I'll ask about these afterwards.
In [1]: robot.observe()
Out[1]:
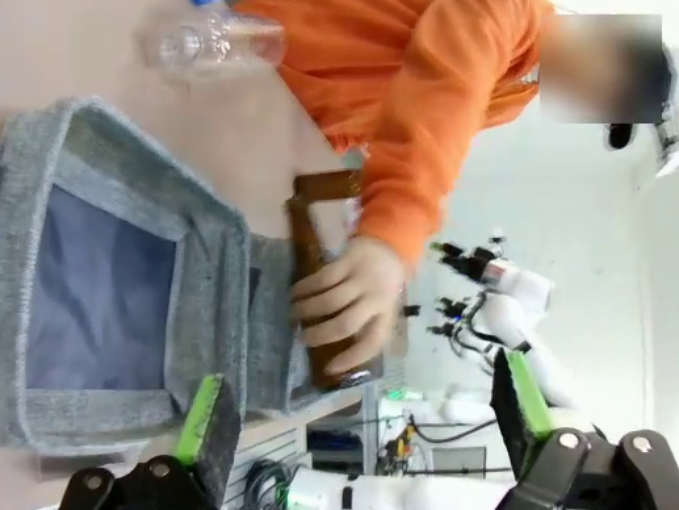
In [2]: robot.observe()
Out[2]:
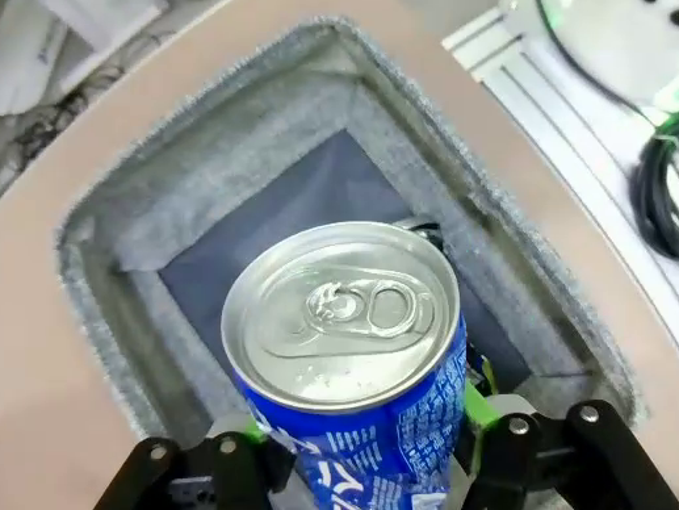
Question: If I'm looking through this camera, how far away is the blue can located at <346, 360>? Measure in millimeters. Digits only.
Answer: 97

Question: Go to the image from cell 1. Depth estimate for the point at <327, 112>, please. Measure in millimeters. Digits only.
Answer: 971

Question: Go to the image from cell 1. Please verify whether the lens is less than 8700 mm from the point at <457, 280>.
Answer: yes

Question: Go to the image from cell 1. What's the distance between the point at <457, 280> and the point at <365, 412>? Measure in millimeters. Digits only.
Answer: 1849

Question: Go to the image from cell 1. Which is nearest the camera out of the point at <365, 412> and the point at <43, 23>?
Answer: point at <43, 23>

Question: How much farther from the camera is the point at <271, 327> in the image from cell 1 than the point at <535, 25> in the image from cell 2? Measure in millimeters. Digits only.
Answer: 114

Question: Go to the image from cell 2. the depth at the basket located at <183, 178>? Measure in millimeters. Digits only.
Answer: 297

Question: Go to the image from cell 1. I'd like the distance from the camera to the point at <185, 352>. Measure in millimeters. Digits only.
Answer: 480

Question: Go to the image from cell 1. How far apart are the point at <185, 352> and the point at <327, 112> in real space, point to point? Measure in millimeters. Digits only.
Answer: 650

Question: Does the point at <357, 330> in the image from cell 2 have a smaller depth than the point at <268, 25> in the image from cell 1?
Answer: yes

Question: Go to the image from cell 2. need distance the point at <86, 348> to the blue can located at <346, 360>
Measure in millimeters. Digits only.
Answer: 299

